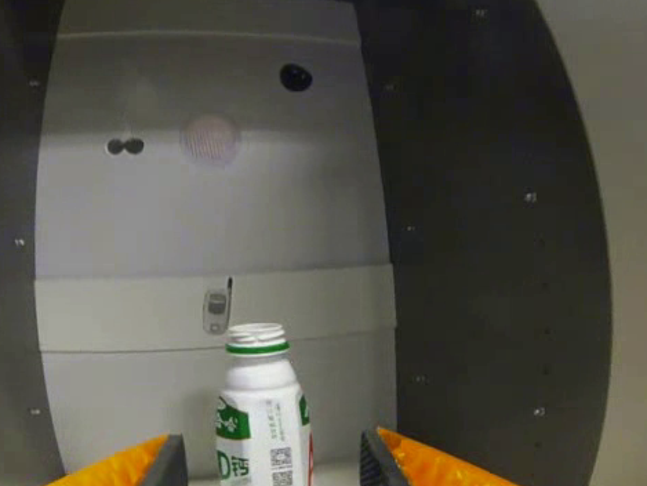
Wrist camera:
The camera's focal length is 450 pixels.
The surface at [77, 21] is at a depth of 37.9 cm.
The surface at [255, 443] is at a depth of 25.1 cm.
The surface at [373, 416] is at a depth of 42.9 cm.
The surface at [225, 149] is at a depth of 41.6 cm.
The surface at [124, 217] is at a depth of 37.8 cm.
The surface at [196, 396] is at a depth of 37.6 cm.
